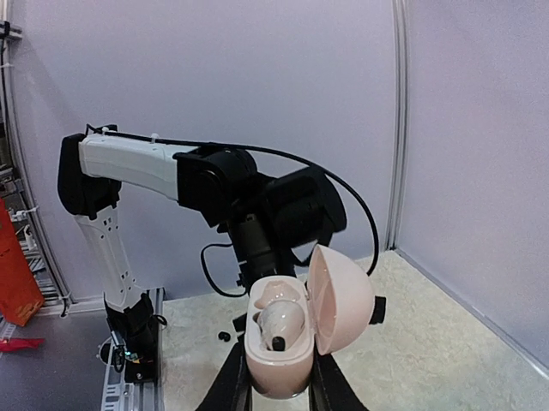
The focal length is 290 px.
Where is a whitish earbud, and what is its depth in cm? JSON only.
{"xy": [280, 321], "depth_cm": 7.8}
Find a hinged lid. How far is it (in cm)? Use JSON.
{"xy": [341, 295], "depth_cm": 7.7}
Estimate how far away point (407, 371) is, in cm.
46.2
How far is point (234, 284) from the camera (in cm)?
81.4
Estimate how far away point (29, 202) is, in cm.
54.2
